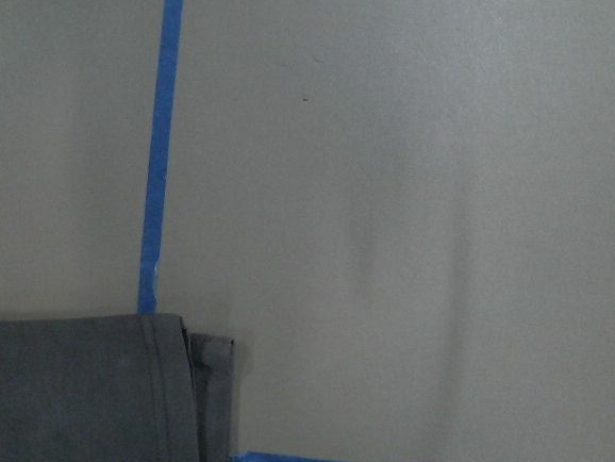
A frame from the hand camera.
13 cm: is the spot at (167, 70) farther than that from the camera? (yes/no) yes
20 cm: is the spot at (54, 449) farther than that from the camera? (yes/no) yes
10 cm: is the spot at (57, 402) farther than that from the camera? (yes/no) yes
